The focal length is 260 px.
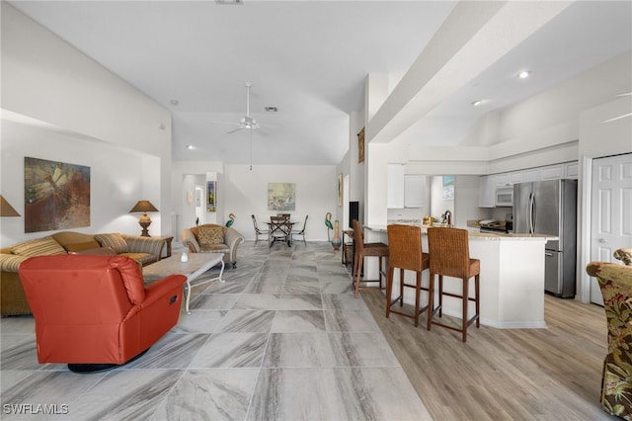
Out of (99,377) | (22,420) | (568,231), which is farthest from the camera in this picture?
(568,231)

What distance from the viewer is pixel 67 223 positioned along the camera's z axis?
410 cm

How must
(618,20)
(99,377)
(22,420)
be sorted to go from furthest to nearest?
(618,20)
(99,377)
(22,420)

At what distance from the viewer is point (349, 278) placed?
4684 millimetres

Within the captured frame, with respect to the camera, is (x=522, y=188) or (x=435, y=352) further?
(x=522, y=188)

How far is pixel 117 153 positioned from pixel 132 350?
4405 millimetres

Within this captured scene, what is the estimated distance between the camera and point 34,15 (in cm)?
293

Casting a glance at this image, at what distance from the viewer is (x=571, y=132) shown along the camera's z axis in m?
3.84

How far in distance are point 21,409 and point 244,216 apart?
777cm

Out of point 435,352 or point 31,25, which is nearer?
point 435,352

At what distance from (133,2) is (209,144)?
17.8 feet

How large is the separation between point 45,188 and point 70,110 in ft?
3.91

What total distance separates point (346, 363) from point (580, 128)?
4.26 meters

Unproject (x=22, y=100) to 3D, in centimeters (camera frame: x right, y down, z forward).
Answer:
(-330, -124, 296)

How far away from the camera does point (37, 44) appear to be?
3.08 meters

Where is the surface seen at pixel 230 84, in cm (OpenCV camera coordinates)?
(-147, -216, 452)

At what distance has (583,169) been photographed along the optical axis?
3486mm

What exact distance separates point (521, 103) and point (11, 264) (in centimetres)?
803

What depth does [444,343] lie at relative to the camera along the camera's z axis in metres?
2.50

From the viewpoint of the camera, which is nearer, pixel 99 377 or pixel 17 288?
pixel 99 377

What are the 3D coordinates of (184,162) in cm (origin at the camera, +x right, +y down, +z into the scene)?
(-437, -159, 872)

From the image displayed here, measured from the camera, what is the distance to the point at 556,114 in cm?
436

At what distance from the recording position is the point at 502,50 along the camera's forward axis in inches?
72.9
